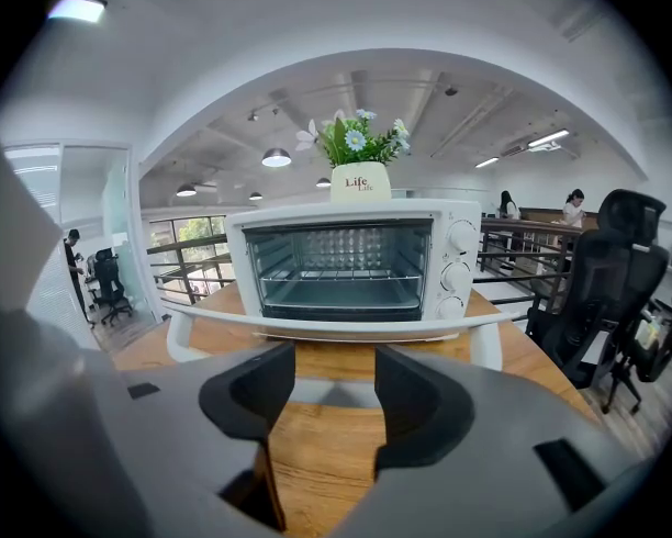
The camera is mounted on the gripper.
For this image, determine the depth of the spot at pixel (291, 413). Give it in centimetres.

~18.9 cm

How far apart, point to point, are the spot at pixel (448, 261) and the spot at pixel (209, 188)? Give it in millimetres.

~5973 mm

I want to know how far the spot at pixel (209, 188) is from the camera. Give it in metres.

~3.951 m

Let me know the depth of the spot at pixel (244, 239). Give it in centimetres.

~26.7 cm

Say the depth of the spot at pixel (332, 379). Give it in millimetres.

~248 mm

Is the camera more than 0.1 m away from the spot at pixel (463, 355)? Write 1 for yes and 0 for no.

1

